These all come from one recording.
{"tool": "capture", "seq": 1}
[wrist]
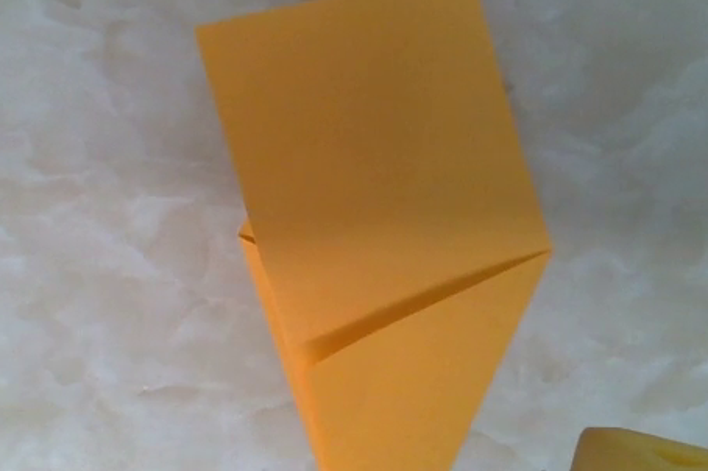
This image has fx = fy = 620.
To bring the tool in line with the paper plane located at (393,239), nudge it right.
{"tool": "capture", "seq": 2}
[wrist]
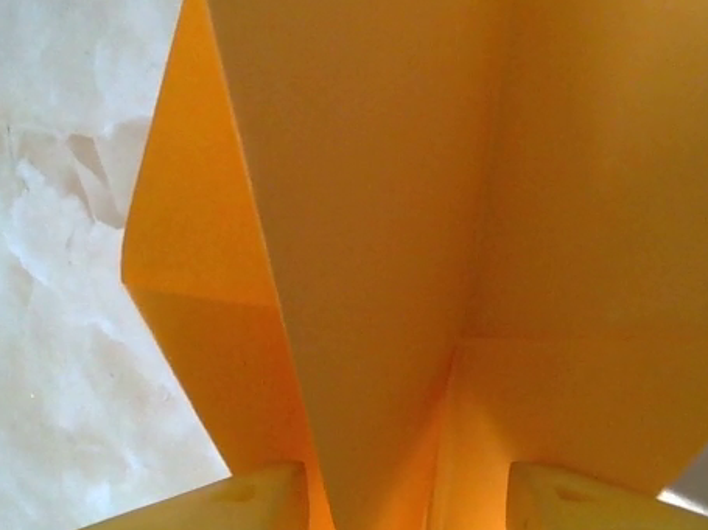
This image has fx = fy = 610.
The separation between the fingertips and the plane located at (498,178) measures 50 mm.
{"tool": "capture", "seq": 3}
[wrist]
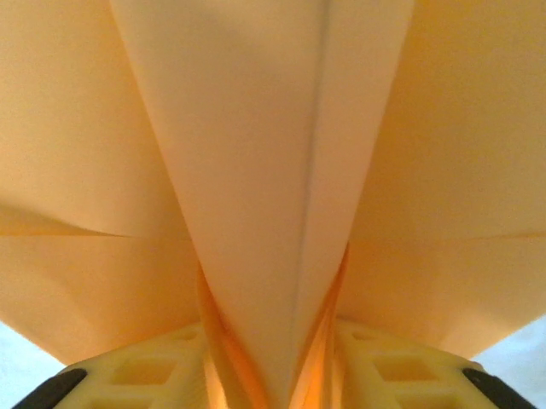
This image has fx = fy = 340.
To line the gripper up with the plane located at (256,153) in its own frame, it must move 53 mm up.
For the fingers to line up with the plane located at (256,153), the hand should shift 4 mm to the left.
